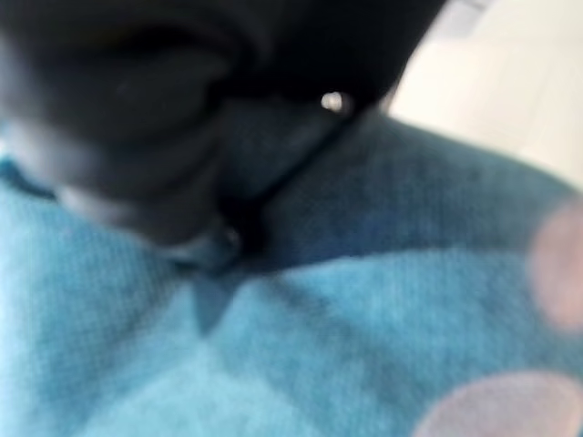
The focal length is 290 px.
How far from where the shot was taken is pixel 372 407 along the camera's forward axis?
7.6 centimetres

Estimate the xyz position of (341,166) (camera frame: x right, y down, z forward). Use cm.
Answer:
(2.1, -2.2, 9.4)

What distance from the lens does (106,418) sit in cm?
9.7

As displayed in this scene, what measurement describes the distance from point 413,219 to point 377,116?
3.6cm

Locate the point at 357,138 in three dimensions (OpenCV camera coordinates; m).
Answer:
(0.026, -0.031, 0.095)

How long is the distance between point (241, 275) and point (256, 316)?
0.046 ft

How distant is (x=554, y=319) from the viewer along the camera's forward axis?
3.40 inches

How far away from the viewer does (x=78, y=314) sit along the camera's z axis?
0.100 metres

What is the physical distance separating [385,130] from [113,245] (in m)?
0.098

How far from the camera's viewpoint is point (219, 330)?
0.090 m

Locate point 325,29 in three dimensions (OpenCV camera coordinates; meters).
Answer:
(0.011, -0.046, 0.065)

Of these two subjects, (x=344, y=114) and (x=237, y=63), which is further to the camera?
(x=344, y=114)

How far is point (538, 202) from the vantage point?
9.3 centimetres

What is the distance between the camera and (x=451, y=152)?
0.091 meters

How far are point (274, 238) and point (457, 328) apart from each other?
5.7 cm

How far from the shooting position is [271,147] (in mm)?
87

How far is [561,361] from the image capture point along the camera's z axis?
0.272 feet

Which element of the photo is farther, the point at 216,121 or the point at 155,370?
the point at 155,370

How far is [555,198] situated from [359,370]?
0.088 meters

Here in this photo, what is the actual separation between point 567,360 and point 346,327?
66mm
